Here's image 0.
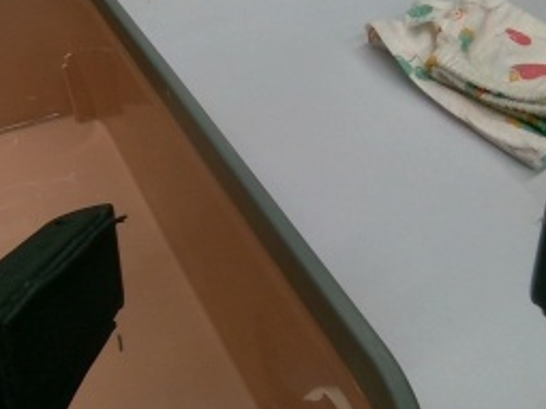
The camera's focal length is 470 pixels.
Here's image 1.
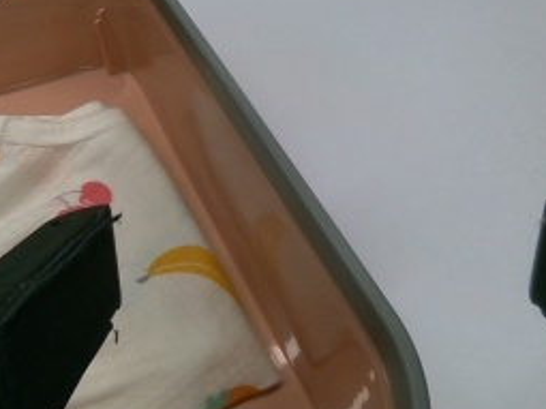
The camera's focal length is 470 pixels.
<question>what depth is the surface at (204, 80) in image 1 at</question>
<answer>Estimated at 159 mm.</answer>
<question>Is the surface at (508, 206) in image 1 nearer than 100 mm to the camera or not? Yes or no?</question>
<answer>No.</answer>
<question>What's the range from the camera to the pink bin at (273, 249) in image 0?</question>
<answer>Looks like 109 mm.</answer>
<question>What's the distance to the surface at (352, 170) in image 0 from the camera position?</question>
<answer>250 mm.</answer>
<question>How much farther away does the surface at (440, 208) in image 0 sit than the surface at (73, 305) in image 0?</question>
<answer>by 161 mm</answer>
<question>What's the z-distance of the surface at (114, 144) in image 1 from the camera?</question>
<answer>It's roughly 217 mm from the lens.</answer>
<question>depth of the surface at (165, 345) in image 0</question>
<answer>Roughly 179 mm from the viewpoint.</answer>
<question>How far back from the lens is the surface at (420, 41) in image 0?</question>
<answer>It's about 320 mm away.</answer>
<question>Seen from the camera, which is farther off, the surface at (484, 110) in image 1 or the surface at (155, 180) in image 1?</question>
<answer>The surface at (484, 110) in image 1, it's more distant.</answer>
